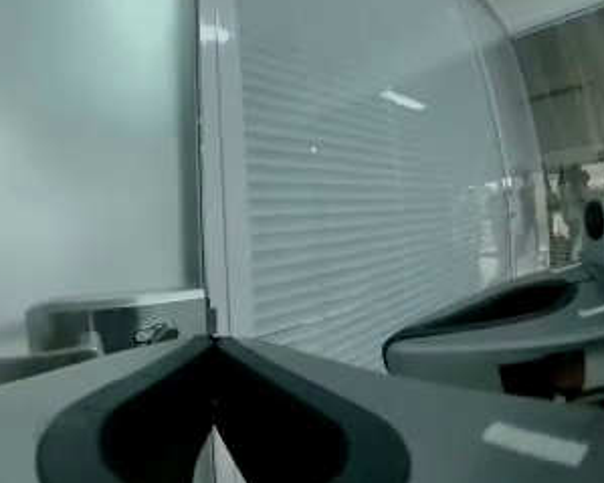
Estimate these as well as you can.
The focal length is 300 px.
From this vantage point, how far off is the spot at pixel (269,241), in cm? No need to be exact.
Somewhere near 38 cm.
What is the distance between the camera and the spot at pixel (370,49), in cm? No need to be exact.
Its depth is about 54 cm.
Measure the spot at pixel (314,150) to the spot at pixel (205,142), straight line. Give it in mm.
About 175 mm, straight-line.
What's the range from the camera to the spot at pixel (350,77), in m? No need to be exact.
Roughly 0.49 m.
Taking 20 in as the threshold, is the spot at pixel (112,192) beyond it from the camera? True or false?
false
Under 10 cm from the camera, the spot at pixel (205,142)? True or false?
false
